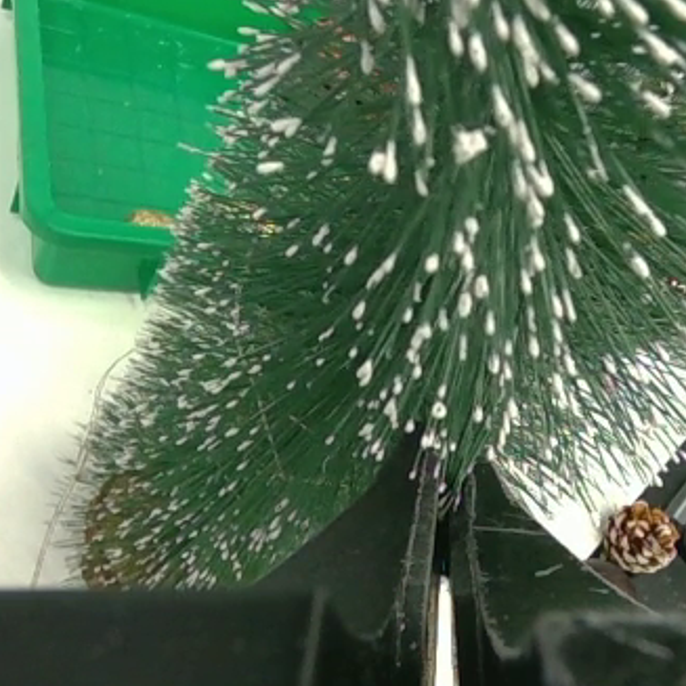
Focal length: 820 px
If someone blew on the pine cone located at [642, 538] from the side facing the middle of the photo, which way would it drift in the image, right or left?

right

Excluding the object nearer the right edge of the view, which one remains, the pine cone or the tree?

the tree

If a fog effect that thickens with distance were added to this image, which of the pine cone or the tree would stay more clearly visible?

the tree

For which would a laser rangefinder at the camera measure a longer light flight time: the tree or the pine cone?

the pine cone

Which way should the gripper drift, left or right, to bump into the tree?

right

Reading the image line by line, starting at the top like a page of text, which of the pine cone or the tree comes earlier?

the tree

